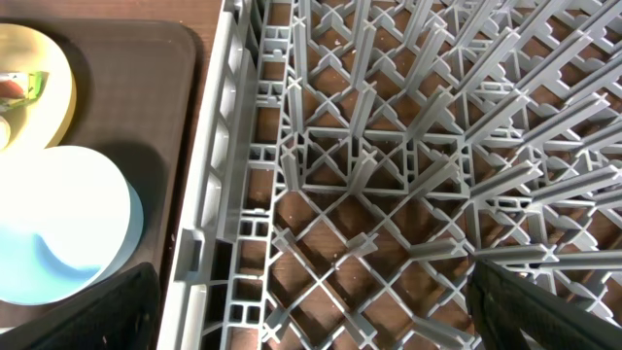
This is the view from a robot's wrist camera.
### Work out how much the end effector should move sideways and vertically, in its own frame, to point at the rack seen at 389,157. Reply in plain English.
The alignment correction needed for the rack seen at 389,157 in the gripper frame is 0.070 m to the right and 0.031 m down.

